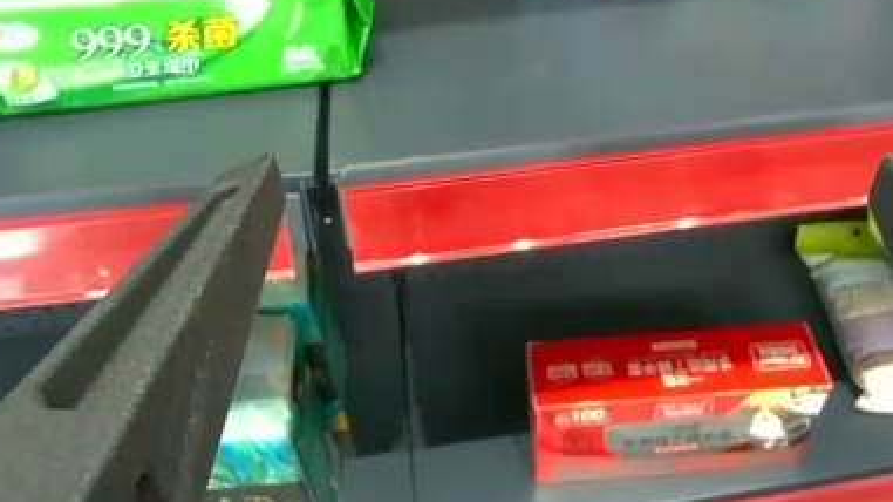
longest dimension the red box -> Roughly 235 millimetres.
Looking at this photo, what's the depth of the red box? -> Roughly 602 millimetres.
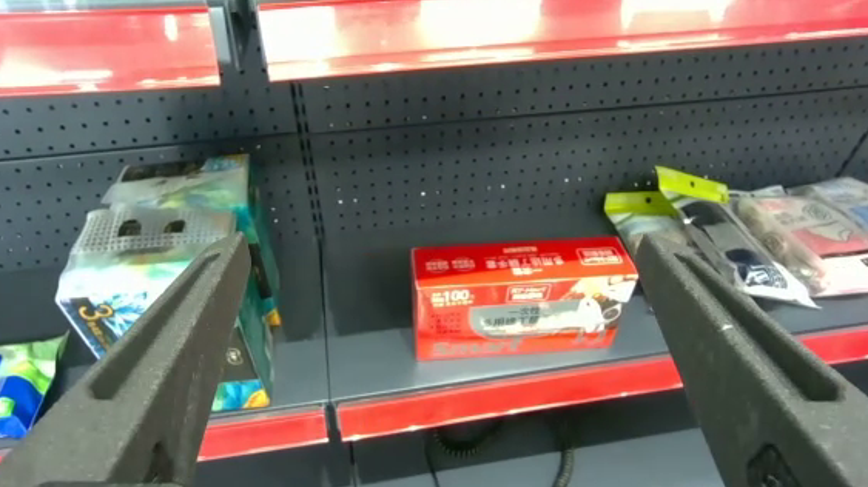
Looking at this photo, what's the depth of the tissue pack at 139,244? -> Roughly 447 millimetres.
